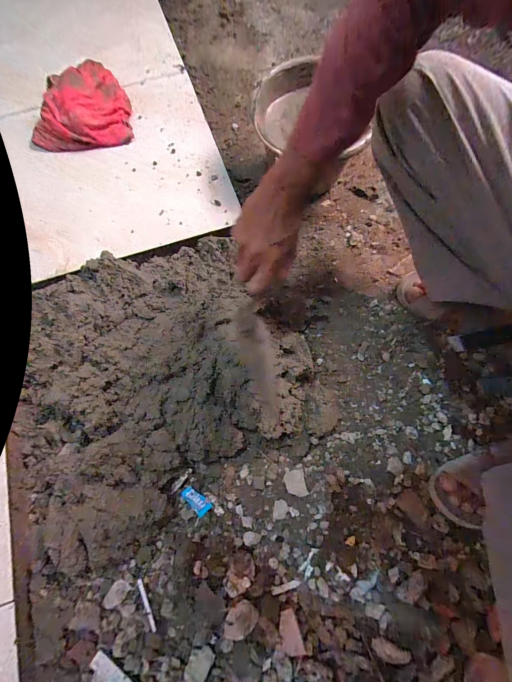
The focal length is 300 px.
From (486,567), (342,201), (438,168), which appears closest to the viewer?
(438,168)

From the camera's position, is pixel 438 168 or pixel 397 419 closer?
pixel 438 168

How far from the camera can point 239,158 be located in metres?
0.74

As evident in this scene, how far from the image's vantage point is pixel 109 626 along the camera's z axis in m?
0.42

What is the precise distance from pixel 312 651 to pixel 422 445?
33.7 cm

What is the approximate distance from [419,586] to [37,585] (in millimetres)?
558

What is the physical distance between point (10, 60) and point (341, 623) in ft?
5.52

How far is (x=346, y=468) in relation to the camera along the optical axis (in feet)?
1.61

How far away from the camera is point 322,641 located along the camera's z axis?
0.42 meters

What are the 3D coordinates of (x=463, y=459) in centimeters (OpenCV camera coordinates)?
(33.5, 19.1, 48.1)

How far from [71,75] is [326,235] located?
0.70m

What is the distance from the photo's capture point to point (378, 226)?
2.184ft

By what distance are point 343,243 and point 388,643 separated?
2.210 feet

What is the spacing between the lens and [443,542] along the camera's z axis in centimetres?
45.9

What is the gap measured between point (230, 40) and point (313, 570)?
4.645 ft

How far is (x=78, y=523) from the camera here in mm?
439

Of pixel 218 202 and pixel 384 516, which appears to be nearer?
pixel 384 516

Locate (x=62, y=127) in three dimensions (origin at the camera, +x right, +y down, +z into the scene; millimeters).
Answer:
(-438, -482, 674)

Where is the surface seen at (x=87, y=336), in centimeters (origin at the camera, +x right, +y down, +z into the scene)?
(-30.6, -0.9, 54.2)

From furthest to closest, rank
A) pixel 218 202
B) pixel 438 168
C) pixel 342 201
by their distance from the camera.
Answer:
pixel 342 201 → pixel 218 202 → pixel 438 168

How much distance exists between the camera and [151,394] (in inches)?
19.70

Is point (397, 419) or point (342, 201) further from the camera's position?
point (342, 201)

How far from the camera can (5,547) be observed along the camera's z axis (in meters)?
0.44
